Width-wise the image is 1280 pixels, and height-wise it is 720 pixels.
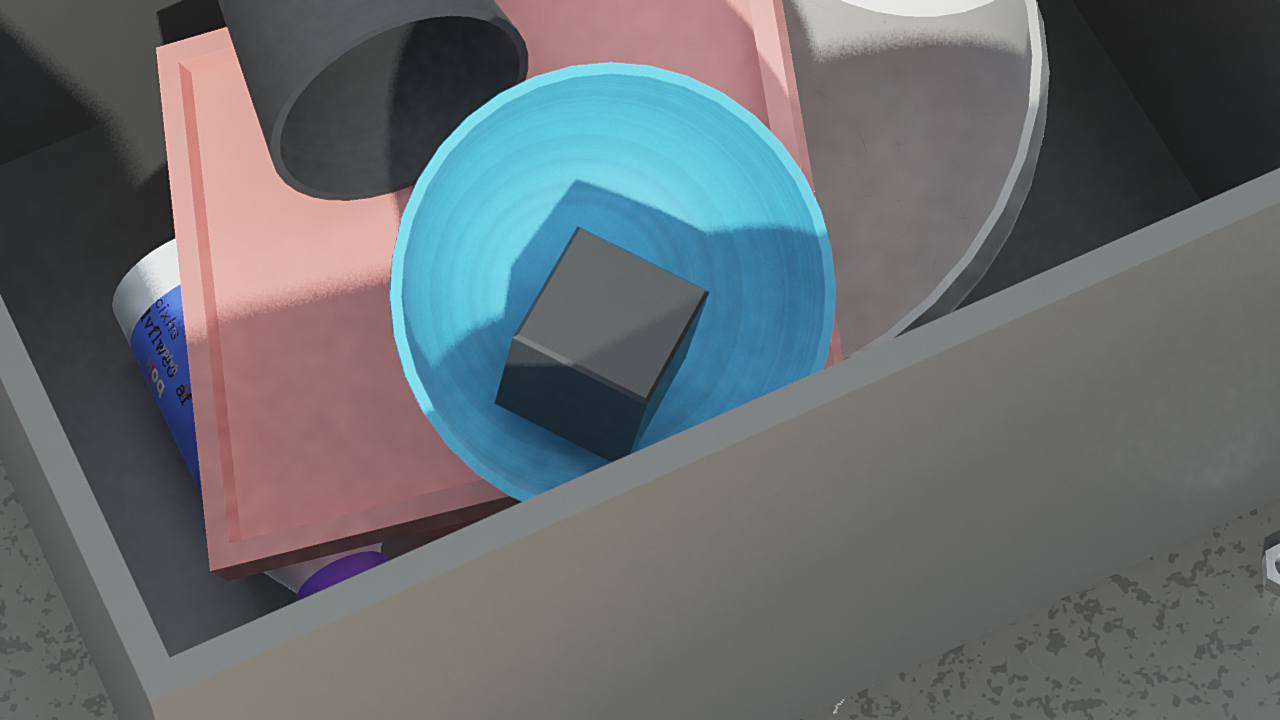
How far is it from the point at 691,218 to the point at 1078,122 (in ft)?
0.71

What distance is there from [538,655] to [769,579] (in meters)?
0.07

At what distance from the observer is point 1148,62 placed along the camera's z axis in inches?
48.02

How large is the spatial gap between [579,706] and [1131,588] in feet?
0.69

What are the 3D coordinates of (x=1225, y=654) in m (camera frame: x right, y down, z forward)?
(0.182, 0.092, 1.157)

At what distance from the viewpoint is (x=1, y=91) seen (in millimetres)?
1197

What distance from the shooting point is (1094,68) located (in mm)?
1249

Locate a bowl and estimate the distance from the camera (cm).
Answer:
(634, 193), 107.2 cm

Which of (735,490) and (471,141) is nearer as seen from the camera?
(735,490)

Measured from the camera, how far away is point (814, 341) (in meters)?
1.04

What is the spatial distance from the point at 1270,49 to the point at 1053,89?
0.440 ft

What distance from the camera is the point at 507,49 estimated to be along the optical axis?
1105 millimetres

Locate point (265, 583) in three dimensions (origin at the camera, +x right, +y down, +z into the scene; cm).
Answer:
(-11.7, 7.0, 116.3)

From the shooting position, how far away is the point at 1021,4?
112.1cm

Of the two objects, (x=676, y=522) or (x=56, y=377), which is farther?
(x=56, y=377)

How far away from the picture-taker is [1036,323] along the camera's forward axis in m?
0.97

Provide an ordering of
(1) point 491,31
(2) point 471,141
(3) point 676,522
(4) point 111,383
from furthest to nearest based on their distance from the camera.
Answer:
(4) point 111,383 → (1) point 491,31 → (2) point 471,141 → (3) point 676,522

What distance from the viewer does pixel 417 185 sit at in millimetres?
1013
